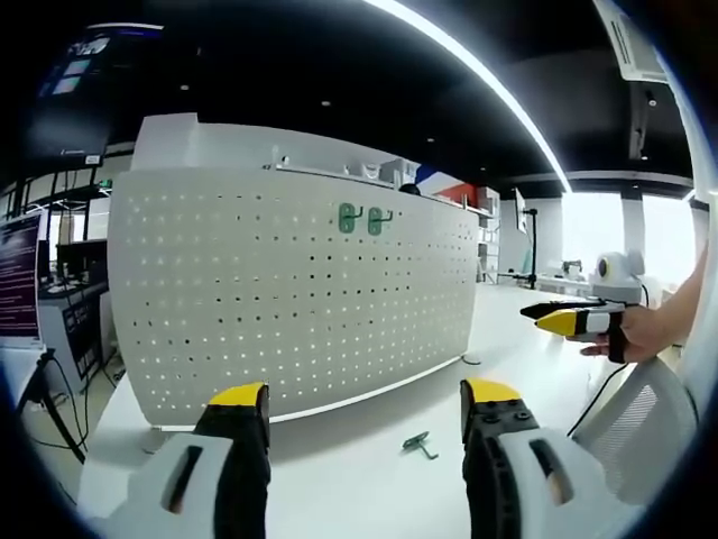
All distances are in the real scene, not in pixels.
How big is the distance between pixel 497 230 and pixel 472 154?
183.0 centimetres

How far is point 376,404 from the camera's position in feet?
1.25

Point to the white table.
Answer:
[359,483]

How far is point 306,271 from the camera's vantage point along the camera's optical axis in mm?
318

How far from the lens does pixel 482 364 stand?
514 mm

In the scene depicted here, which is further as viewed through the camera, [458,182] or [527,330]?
[458,182]

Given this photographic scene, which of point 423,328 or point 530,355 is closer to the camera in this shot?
point 423,328

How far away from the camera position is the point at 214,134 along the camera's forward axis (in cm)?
201.0

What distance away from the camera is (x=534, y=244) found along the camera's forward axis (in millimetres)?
1813

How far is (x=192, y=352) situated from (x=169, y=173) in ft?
0.75

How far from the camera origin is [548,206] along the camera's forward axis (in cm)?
400.6

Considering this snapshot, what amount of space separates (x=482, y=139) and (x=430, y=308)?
3.56 m

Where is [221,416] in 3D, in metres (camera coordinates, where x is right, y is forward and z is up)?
(-0.054, 0.067, -0.054)

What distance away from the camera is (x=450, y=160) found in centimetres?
348.0

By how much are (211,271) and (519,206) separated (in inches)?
89.22

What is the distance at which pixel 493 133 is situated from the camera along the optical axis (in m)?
2.61

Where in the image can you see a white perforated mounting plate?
[292, 303]

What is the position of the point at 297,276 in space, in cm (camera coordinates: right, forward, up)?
(-8.7, 31.2, -0.4)

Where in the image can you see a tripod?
(45, 387)

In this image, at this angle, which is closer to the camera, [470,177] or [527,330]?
[527,330]
